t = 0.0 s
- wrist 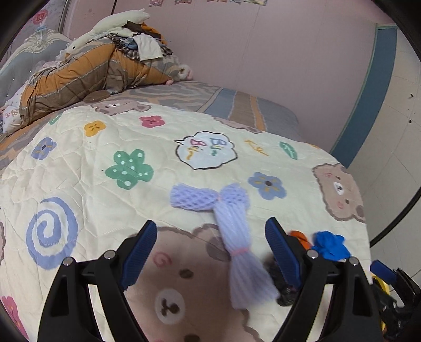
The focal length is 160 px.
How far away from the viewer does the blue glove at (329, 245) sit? 207mm
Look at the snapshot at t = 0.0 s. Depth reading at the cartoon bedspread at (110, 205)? 221mm
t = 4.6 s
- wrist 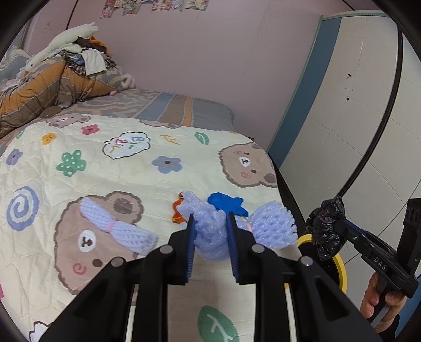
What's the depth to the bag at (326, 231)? 174mm
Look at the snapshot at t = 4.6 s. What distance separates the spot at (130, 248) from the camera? 211mm
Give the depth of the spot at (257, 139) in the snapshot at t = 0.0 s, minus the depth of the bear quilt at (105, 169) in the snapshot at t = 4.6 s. 154mm
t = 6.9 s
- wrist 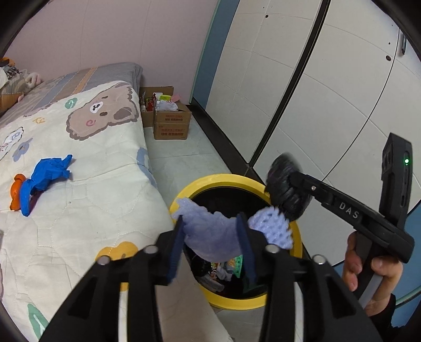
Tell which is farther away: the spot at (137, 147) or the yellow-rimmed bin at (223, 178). the yellow-rimmed bin at (223, 178)
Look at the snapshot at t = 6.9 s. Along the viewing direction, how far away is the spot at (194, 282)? 160mm
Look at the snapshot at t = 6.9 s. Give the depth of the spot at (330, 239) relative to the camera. 551mm
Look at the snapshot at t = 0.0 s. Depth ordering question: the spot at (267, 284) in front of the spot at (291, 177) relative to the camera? yes
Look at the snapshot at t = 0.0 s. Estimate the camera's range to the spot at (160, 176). 288mm
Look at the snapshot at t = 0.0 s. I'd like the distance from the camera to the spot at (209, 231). 229mm
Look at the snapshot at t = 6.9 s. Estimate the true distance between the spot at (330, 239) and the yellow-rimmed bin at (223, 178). 623mm
